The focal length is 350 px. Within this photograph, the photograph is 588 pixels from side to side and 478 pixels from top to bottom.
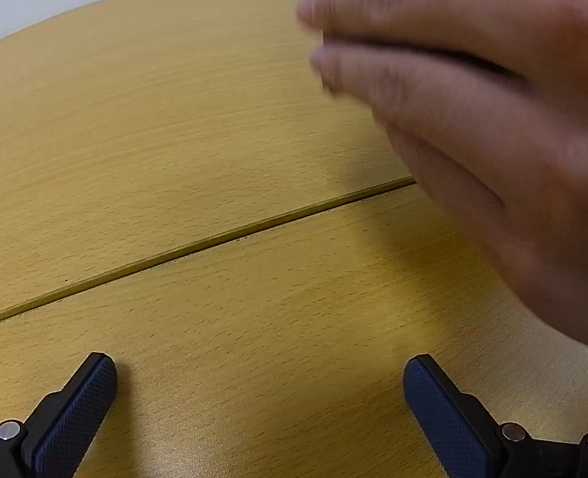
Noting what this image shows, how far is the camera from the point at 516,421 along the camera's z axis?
10.1 centimetres

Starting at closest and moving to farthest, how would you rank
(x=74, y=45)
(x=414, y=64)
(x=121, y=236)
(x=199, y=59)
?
(x=414, y=64) < (x=121, y=236) < (x=199, y=59) < (x=74, y=45)

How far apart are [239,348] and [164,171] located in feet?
0.34

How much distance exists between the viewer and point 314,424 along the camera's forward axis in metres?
0.10

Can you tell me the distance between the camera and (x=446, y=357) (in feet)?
0.38

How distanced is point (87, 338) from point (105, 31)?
43.1cm

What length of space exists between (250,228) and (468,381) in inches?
4.30

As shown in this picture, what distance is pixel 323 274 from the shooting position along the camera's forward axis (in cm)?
13.6

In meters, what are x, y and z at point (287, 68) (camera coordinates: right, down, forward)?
(-0.003, -0.139, 0.258)

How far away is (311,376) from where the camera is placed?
110 millimetres

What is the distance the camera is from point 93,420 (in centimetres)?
7.8

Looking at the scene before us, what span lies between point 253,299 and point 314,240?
3.7 cm

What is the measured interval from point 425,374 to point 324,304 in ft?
0.16

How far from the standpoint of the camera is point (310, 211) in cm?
15.7

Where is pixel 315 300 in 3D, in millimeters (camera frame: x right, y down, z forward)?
(8, 23, 129)

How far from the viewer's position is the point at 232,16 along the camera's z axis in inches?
14.35

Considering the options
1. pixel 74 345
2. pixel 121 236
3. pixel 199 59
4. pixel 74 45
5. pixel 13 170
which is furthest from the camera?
pixel 74 45

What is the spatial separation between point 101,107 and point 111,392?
0.678 ft

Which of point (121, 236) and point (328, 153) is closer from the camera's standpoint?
point (121, 236)

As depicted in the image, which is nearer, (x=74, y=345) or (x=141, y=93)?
(x=74, y=345)

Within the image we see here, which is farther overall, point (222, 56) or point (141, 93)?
point (222, 56)

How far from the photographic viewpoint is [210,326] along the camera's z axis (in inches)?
4.67

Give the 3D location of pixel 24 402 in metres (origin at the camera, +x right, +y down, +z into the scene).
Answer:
(-0.099, 0.060, 0.089)
